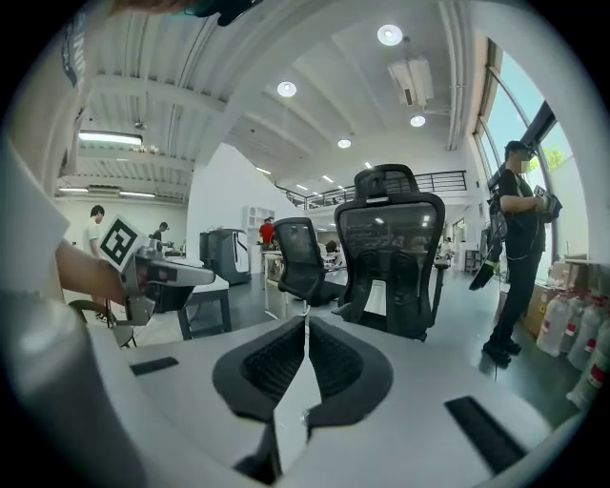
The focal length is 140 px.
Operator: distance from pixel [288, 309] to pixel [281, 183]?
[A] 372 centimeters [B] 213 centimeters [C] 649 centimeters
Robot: C
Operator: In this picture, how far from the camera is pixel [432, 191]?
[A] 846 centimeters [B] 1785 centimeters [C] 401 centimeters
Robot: C
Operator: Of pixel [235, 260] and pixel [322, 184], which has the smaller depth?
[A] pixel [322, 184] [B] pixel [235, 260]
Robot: B
